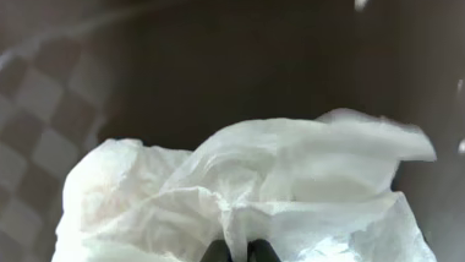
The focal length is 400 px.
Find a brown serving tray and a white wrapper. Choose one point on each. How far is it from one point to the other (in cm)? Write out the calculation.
Brown serving tray: pixel (29, 93), depth: about 11.3 cm
White wrapper: pixel (250, 186), depth: about 9.9 cm
Difference across the image: about 6.7 cm
Depth difference = 11.3 - 9.9 = 1.4 cm
Straight-line distance = sqrt(difference across the image^2 + depth difference^2) = sqrt(6.7^2 + 1.4^2) = 6.8 cm
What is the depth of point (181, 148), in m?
0.107
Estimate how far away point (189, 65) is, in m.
0.104
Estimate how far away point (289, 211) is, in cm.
9.8
